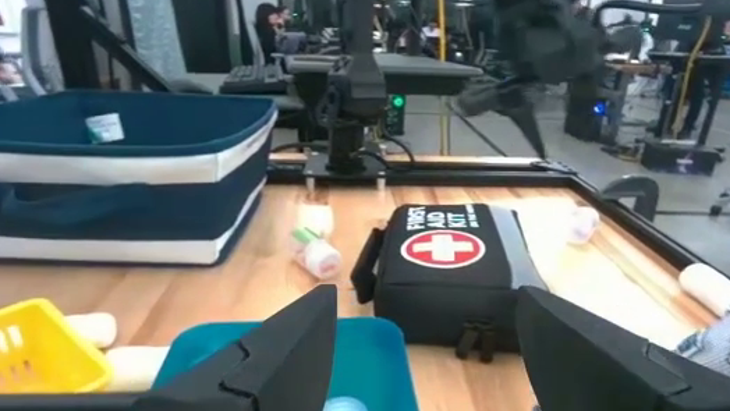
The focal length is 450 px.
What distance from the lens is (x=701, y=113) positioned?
3617mm

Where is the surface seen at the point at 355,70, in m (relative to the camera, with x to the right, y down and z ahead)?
(-0.011, -0.186, 0.635)

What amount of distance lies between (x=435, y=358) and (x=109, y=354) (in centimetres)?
22.4

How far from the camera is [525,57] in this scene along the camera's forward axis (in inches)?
16.08

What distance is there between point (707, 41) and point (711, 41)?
1.14 inches

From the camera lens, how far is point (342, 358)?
273mm

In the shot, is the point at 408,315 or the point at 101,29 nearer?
the point at 408,315

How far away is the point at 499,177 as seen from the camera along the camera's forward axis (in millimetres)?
715

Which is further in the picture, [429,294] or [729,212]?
[729,212]

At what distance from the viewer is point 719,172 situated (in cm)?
359.0

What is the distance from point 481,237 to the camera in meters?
0.374

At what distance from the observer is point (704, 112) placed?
3606 mm

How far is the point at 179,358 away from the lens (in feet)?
0.825

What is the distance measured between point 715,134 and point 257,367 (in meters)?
4.875

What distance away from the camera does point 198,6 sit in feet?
15.518

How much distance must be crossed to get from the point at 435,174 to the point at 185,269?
400 millimetres

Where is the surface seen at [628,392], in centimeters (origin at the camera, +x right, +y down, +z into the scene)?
(3.9, 2.7, 6.3)

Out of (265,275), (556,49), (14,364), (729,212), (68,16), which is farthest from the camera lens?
(729,212)

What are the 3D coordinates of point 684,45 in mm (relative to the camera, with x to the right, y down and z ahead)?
(2570, -1288, 3527)

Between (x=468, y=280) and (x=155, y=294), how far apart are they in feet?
0.906

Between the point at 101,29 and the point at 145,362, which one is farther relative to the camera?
the point at 101,29

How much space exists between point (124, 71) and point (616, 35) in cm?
62.1

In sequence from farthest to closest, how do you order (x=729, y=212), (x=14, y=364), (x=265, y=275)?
1. (x=729, y=212)
2. (x=265, y=275)
3. (x=14, y=364)
